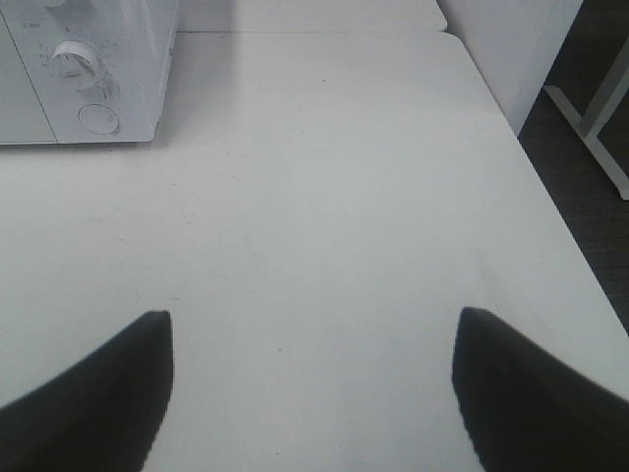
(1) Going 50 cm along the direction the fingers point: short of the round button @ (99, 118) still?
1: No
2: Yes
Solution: 1
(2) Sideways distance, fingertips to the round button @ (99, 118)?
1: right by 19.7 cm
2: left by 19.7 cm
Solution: 2
